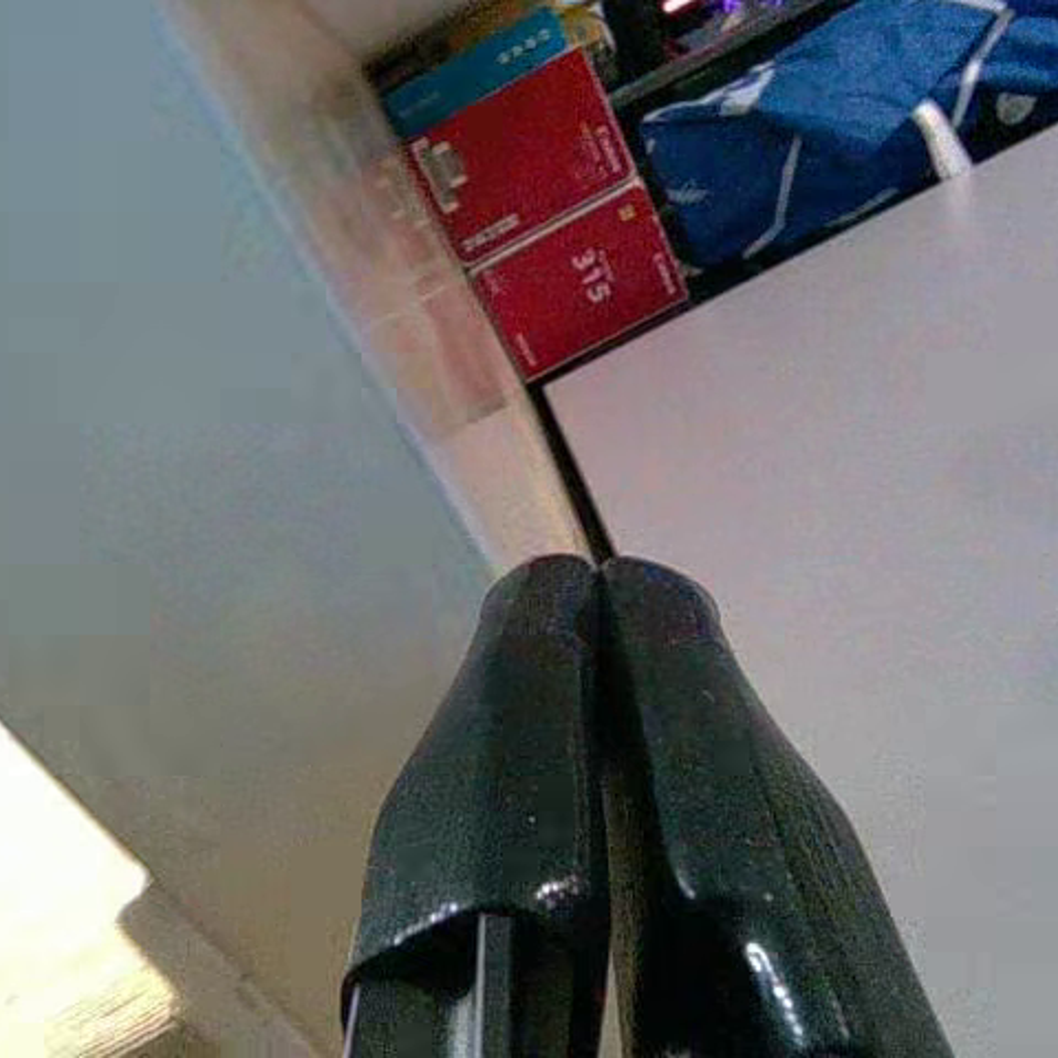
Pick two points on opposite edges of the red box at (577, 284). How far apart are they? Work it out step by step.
True span ≈ 14.9 cm
Edges: (497, 326), (663, 240)
Span in pixels = √((663 - 497)² + (326 - 240)²) = 187 px
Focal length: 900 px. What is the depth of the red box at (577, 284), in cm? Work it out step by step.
Depth = focal length · true span / span in pixels = 900 · 14.9 / 187 = 71.7 cm
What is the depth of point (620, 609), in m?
0.08
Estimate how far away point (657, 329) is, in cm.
67.8
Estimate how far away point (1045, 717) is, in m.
0.25
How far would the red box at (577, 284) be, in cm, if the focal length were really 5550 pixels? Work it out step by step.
Depth = focal length · true span / span in pixels = 5550 · 14.9 / 187 = 442.2 cm
